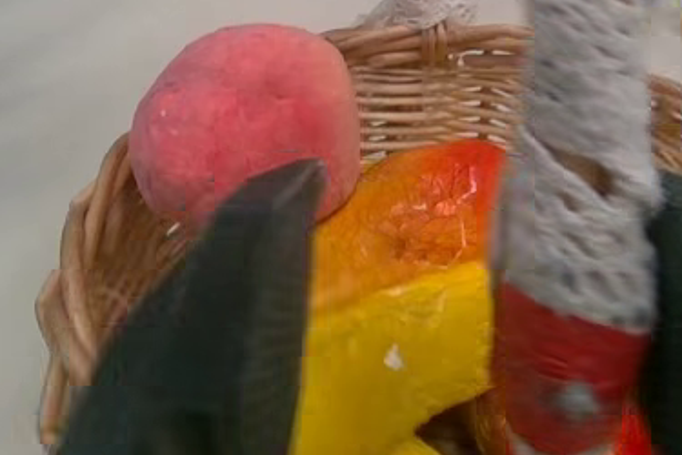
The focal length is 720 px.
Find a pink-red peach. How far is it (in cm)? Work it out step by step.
Location: (255, 97)
Opposite edges: (131, 133), (356, 114)
Span in pixels = sqrt((356 - 131)**2 + (133 - 114)**2) = 226 px
Real span ~ 5.8 cm
Depth = focal length * real span / span in pixels = 720 * 5.8 / 226 = 18.5 cm
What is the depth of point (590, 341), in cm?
7.1
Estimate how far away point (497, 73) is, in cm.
26.9
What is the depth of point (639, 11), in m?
0.068
